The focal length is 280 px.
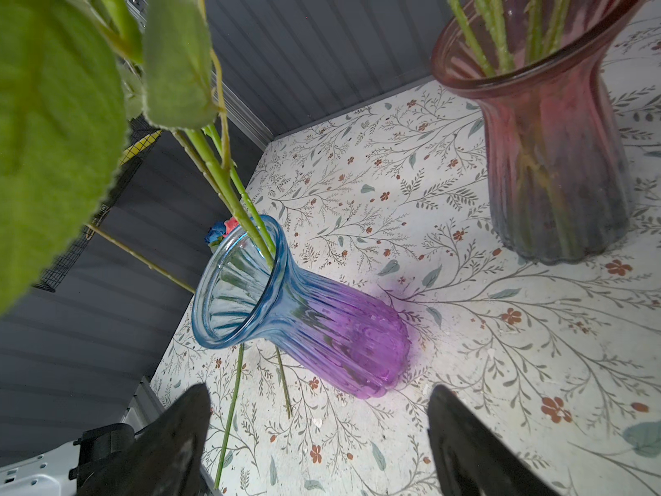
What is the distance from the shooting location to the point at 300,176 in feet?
2.154

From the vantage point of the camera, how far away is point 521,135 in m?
0.182

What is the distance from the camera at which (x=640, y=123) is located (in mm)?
290

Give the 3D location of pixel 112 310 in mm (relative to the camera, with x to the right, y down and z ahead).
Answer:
(-522, 139, 641)

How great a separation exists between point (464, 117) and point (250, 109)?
648 mm

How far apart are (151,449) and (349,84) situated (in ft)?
2.330

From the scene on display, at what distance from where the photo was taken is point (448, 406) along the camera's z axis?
3.25 inches

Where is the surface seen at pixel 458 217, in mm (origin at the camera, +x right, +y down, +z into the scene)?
(163, -38, 364)

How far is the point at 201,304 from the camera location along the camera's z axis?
22.1 cm

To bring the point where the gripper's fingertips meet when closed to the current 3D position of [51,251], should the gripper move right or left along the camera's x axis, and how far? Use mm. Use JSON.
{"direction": "left", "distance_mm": 43}

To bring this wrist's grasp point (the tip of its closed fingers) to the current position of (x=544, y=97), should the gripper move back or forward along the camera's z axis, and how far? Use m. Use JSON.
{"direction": "forward", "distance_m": 0.059}

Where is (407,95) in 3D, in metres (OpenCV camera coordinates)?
(0.149, -0.279, 0.542)

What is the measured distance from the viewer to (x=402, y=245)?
0.397 m

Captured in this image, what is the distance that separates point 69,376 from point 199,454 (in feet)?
2.504

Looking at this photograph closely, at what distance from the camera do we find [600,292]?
0.253 m

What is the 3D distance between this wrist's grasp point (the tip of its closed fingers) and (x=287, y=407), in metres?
0.339

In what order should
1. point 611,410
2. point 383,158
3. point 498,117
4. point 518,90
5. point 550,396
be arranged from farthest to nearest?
point 383,158
point 550,396
point 611,410
point 498,117
point 518,90

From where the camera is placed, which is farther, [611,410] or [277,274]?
[611,410]

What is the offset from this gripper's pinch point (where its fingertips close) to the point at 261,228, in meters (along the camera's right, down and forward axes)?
(-0.046, -0.062, 0.107)

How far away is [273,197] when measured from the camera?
696 millimetres

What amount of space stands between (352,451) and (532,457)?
0.170 metres

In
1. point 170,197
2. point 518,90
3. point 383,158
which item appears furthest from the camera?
point 170,197

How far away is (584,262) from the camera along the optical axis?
0.268m

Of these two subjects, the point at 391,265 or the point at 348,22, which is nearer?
the point at 391,265

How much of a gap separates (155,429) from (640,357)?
12.59 inches

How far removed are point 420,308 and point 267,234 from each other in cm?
22.2

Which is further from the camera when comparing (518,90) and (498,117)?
(498,117)
